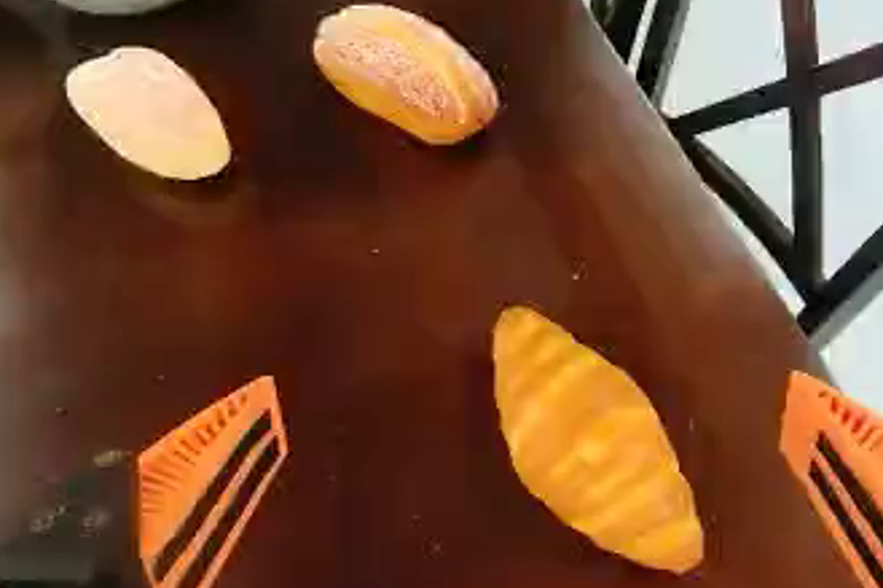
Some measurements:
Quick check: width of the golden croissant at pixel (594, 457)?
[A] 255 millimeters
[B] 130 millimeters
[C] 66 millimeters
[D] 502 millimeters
C
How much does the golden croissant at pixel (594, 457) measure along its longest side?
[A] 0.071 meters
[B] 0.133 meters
B
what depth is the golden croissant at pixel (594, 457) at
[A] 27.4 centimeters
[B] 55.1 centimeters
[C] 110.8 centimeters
A
